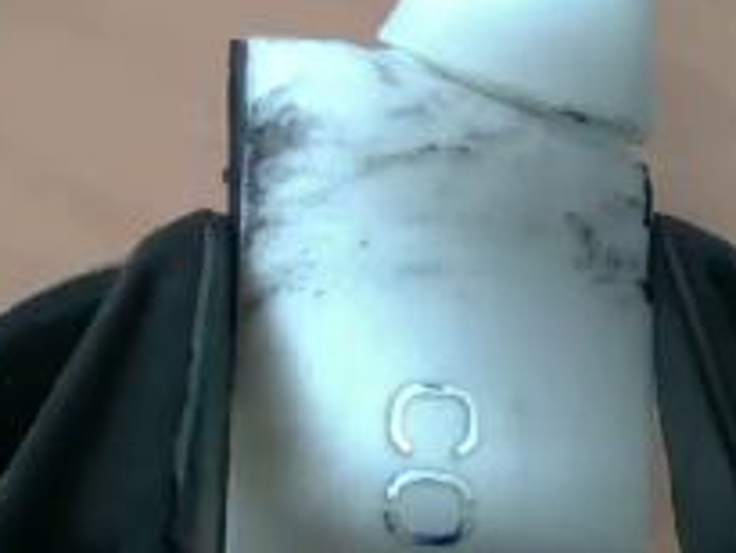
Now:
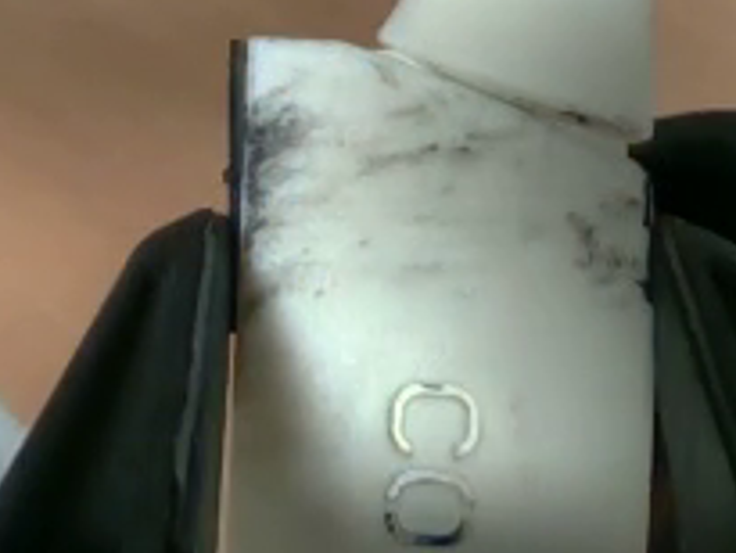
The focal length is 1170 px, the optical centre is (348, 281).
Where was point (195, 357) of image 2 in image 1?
on the gripper
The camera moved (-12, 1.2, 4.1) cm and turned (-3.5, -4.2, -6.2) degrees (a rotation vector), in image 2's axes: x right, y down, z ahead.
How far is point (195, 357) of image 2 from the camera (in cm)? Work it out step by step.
In image 1: it moves with the camera, so can't triangulate
Depth: about 11.3 cm
